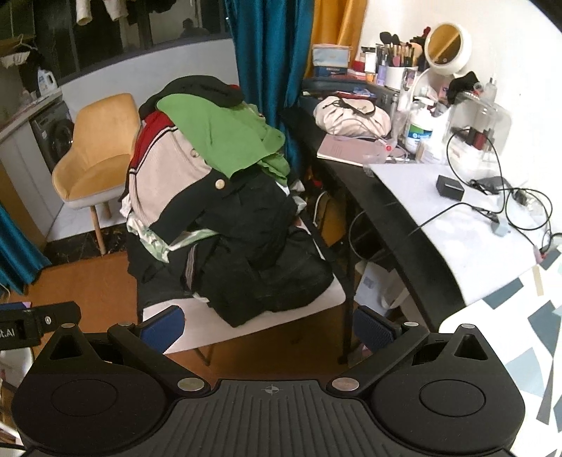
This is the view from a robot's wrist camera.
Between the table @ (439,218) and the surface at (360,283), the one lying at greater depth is the surface at (360,283).
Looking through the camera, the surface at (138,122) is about 124 centimetres away.
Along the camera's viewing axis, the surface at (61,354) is 6 centimetres out.
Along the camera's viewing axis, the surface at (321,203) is 116 centimetres out.
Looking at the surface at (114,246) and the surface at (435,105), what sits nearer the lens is the surface at (435,105).
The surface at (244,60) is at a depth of 84 centimetres.
